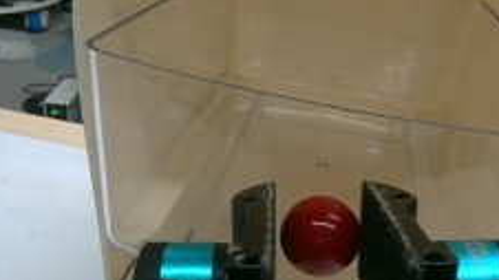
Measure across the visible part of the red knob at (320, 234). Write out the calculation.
Real size ≈ 1.9 cm
Edge pixels: (320, 197), (320, 276)
Apparent size = 276 − 197 = 79 px
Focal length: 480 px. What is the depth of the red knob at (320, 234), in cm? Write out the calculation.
Distance = focal length × real size / apparent size = 480 × 1.9 / 79 = 11.5 cm
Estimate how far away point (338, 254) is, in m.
0.110
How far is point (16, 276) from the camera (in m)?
0.262
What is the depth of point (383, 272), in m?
0.093
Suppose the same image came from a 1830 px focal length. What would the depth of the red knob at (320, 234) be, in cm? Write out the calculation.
Distance = focal length × real size / apparent size = 1830 × 1.9 / 79 = 44.0 cm
